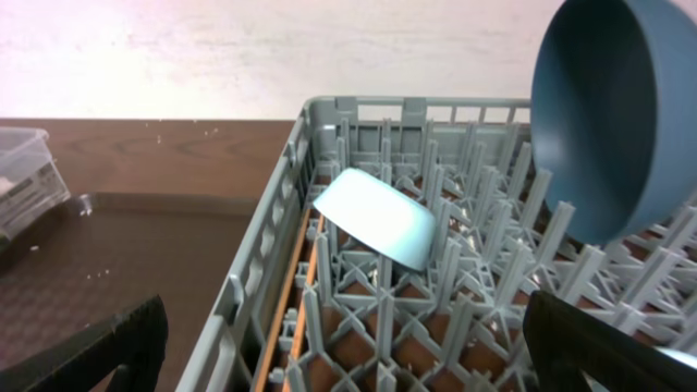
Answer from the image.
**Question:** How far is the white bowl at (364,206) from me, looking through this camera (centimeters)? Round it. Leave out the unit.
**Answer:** 28

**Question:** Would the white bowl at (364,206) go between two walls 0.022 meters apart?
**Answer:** nope

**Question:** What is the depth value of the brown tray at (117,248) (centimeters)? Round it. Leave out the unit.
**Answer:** 40

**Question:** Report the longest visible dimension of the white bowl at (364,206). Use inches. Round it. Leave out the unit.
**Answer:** 4

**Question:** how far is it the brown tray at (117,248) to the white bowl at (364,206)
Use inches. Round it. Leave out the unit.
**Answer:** 12

